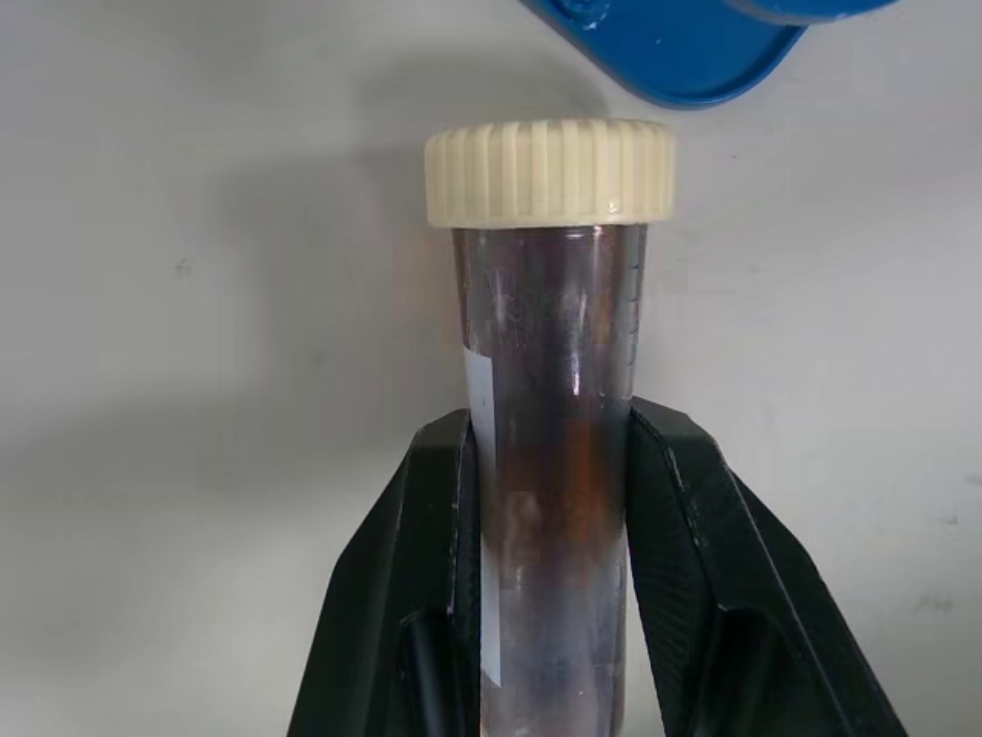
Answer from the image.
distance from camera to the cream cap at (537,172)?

~7.2 cm.

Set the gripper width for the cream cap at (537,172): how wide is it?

~1.2 cm.

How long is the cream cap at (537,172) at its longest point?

~3.2 cm.

